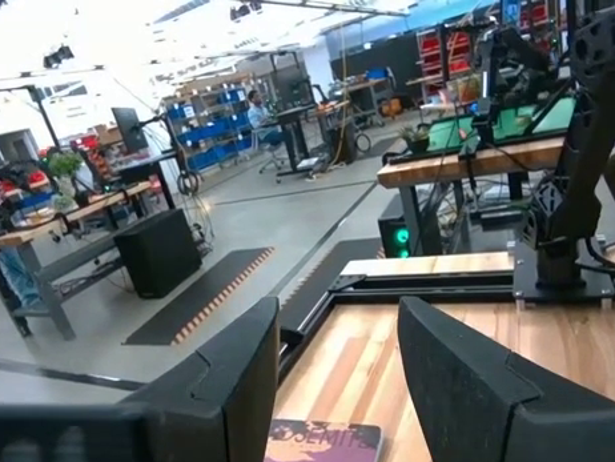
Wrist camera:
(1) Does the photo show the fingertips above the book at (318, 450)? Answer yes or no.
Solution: Yes.
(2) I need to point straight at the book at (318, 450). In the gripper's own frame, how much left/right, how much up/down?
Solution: Right by 0.4 cm / down by 32.9 cm.
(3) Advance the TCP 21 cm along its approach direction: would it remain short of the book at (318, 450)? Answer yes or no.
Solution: Yes.
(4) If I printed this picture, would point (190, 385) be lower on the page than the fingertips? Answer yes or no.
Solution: Yes.
